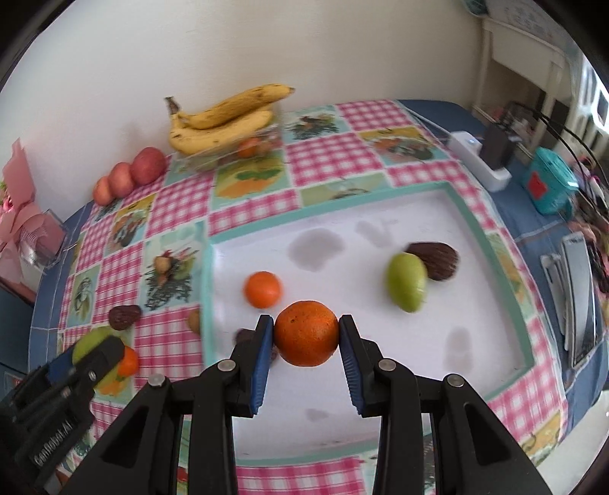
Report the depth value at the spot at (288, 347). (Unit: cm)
10.9 cm.
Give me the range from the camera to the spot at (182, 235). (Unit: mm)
290 mm.
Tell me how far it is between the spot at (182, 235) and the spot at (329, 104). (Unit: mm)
382 mm.
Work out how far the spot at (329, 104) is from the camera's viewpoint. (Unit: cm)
40.6 cm.
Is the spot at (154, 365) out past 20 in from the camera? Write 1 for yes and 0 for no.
0
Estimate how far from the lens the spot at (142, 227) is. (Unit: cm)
31.7 cm.
